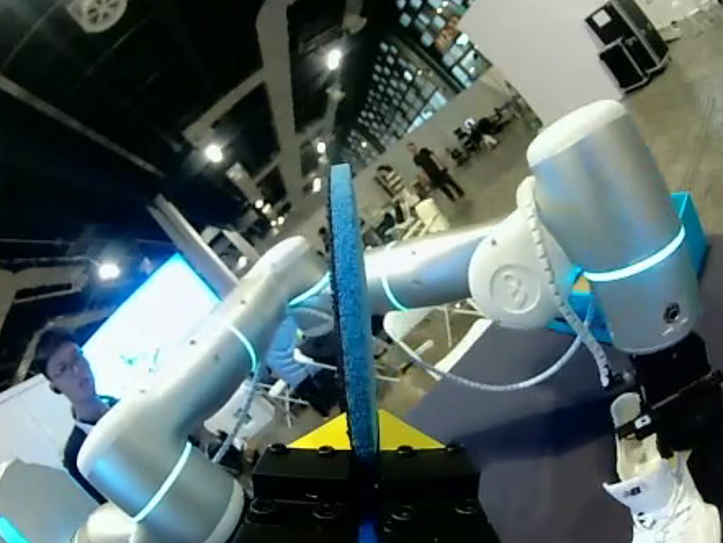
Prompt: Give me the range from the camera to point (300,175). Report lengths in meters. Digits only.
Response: 7.22

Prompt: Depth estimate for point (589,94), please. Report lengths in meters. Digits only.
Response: 4.13

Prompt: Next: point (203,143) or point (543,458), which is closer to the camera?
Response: point (543,458)

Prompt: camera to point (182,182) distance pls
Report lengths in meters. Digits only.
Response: 6.07

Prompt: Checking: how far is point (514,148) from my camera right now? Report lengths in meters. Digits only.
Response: 5.80

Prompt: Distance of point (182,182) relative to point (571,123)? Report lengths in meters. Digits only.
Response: 7.16

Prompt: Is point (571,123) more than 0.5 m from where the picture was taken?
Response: No

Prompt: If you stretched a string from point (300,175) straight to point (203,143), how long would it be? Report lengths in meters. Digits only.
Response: 2.26

